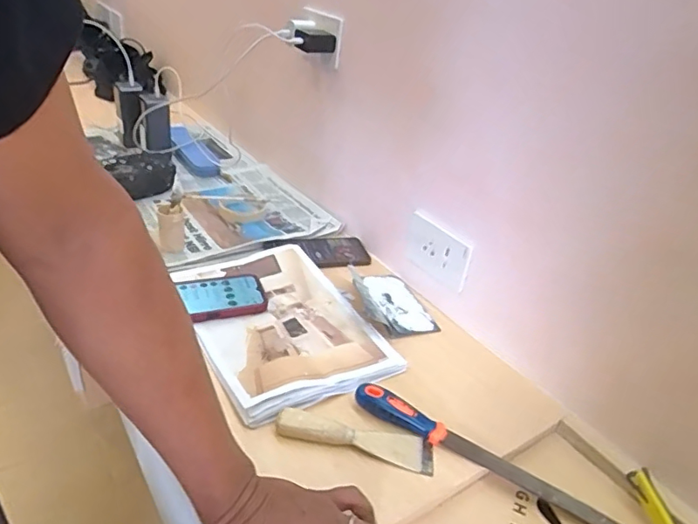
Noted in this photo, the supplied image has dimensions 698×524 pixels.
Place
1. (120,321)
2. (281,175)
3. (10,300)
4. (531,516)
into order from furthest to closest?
(10,300) > (281,175) > (531,516) > (120,321)

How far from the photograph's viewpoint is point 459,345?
710 mm

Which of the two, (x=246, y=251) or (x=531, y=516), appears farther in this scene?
(x=246, y=251)

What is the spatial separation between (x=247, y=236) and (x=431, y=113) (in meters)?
0.362

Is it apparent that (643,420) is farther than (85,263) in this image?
Yes

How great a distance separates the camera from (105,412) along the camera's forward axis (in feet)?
5.256

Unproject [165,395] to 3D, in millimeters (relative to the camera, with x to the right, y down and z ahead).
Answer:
(-133, 97, 377)

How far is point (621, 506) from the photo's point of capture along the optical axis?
54.4 centimetres

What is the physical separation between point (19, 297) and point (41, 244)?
1.637m

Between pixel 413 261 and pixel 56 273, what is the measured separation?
1.793 ft

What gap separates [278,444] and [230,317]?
0.210 metres

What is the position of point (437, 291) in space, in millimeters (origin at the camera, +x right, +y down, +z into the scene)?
(133, 44, 779)

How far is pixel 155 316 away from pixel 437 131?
507 mm

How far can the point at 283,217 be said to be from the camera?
3.143 feet

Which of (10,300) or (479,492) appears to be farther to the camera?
(10,300)

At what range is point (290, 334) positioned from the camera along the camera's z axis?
671 millimetres

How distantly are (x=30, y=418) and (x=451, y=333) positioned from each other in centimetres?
138.0

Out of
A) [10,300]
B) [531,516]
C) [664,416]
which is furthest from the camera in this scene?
[10,300]

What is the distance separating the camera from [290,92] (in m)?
1.048

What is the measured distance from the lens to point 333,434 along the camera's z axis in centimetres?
53.7

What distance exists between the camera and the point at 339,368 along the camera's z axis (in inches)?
24.45

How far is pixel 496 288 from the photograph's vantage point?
0.728 m

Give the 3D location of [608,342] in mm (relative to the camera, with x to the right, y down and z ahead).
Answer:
(321, 100, 642)
